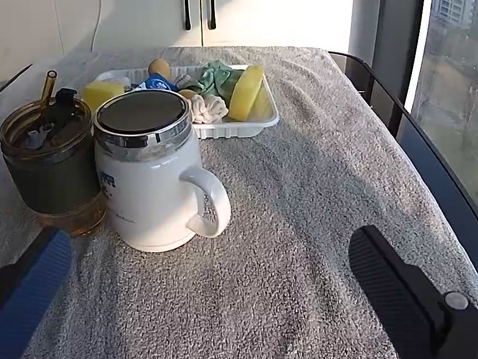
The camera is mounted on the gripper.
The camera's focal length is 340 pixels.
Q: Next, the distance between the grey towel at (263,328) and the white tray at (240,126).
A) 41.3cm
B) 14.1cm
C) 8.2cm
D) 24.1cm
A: D) 24.1cm
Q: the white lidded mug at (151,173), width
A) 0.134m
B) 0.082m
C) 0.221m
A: B) 0.082m
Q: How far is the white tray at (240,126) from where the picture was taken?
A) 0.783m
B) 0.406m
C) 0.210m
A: B) 0.406m
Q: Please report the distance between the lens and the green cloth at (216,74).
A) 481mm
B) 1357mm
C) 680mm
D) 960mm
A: A) 481mm
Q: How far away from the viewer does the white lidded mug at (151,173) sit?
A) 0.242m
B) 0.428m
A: A) 0.242m
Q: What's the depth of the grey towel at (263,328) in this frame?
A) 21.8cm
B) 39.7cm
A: A) 21.8cm
